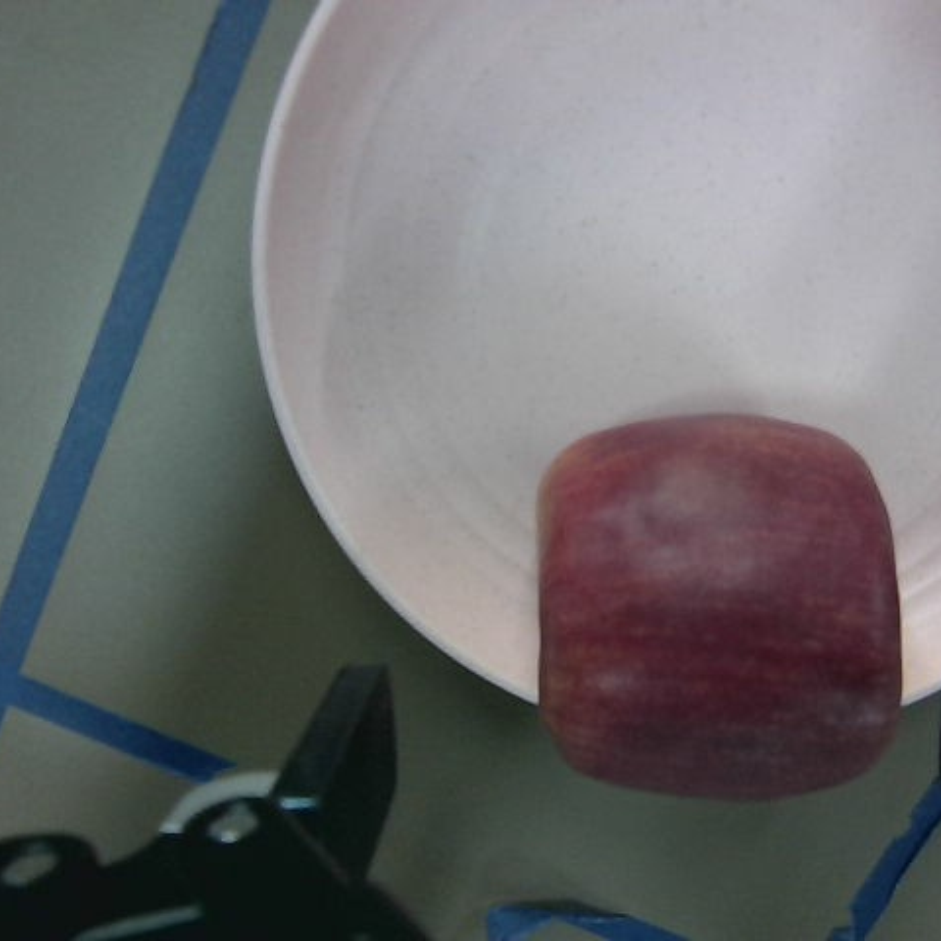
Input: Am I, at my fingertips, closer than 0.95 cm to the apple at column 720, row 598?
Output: Nope.
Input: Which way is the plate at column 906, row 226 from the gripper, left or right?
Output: Right.
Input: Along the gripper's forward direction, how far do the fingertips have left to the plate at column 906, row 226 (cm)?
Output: ~6.3 cm.
